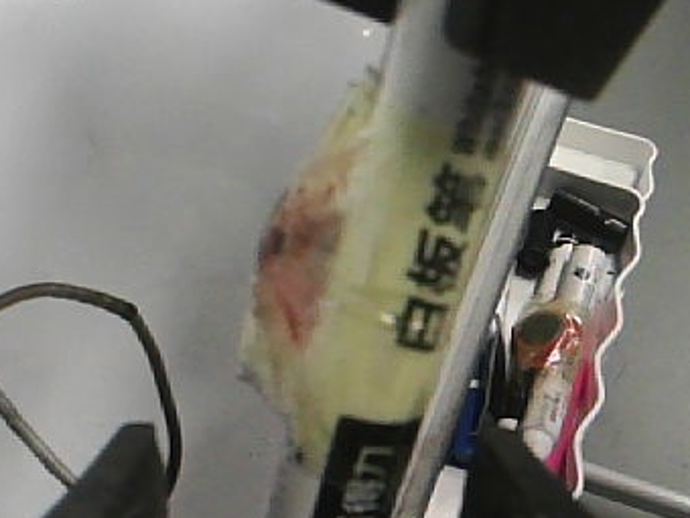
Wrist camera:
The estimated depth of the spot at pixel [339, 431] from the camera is 0.104 meters.
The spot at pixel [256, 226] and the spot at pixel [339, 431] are 0.112 meters apart.
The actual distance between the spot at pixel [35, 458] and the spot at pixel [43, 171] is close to 0.052 meters.
